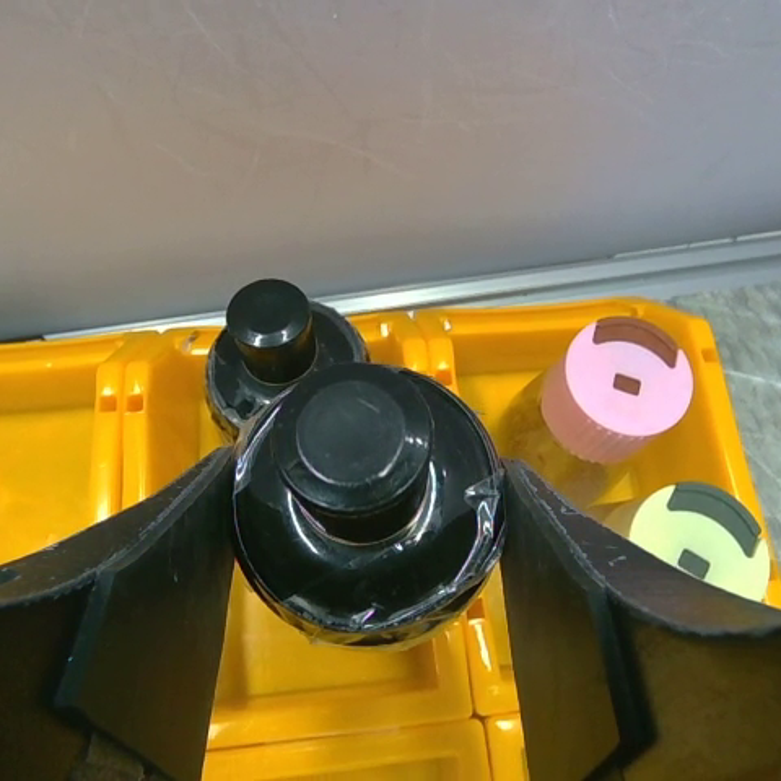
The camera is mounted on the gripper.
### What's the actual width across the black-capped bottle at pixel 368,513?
2.1 inches.

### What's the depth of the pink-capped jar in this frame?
8.7 inches.

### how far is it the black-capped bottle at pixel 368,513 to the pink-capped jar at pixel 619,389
5.5 inches.

